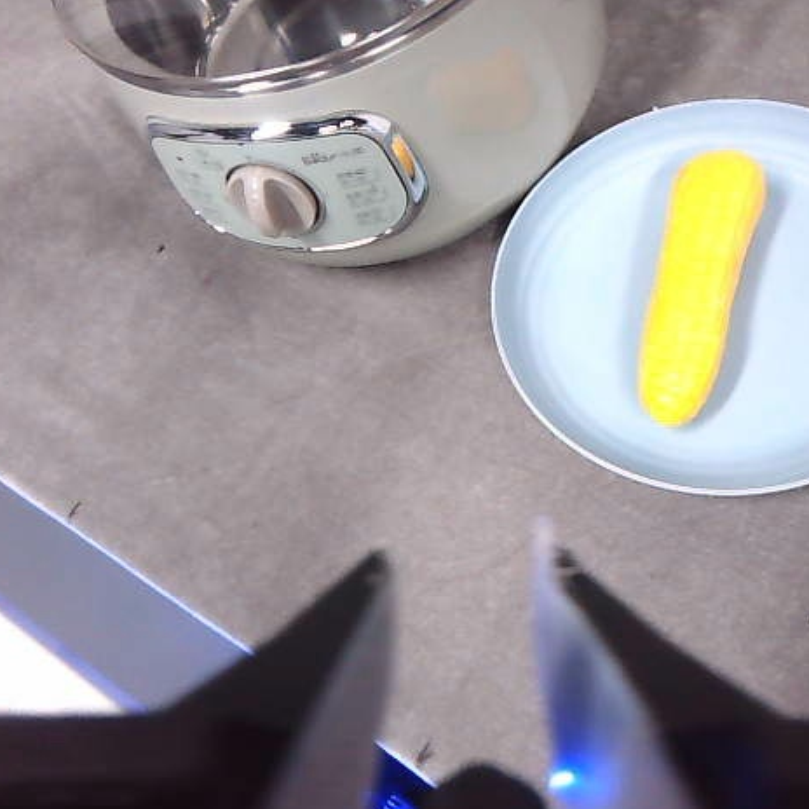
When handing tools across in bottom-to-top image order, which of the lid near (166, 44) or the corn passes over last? the lid
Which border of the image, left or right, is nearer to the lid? left
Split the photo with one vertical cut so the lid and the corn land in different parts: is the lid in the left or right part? left
